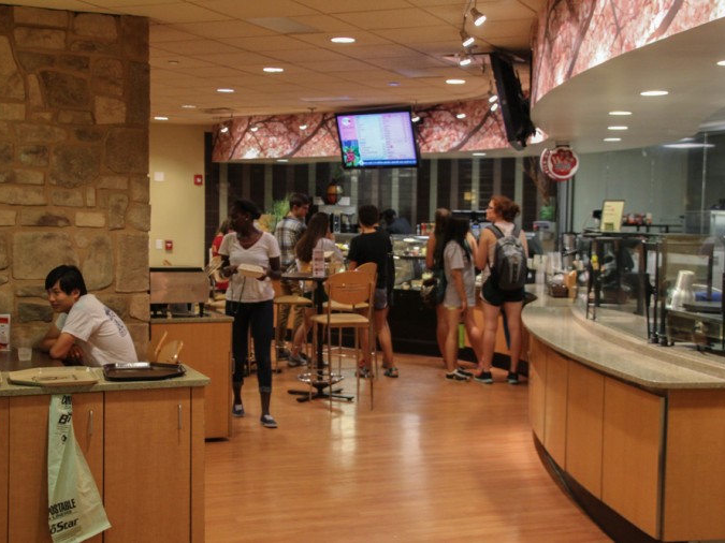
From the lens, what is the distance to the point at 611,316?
234 inches

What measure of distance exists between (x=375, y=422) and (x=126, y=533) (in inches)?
136

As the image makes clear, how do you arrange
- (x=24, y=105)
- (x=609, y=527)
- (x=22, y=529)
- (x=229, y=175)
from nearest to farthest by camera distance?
(x=22, y=529)
(x=609, y=527)
(x=24, y=105)
(x=229, y=175)

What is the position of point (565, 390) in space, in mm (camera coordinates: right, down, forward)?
(1117, 653, 5264)

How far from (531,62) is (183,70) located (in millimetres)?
3195

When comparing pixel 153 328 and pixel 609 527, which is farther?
pixel 153 328

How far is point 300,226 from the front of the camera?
9.79 metres

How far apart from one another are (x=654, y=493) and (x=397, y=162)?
7.50 meters

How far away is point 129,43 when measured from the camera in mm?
6001

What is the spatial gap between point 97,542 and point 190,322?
101 inches

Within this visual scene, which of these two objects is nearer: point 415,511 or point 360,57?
point 415,511

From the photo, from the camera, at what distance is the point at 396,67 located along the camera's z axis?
324 inches

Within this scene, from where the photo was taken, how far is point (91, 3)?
18.5 feet

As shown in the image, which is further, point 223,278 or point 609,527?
point 223,278

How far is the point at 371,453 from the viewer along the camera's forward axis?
6.25 metres

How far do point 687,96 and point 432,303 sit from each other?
3.69 meters

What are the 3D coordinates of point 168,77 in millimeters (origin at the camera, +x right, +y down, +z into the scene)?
(-1874, -1869, 9146)

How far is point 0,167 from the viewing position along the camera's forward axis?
5.65m

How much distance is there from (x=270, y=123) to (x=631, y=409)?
9277 millimetres

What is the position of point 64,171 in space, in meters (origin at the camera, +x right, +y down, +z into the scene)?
(-1.82, -0.62, 5.80)

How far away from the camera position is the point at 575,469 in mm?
5077

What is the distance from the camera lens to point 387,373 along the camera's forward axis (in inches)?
357

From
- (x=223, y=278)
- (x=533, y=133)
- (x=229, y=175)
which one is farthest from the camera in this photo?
(x=229, y=175)
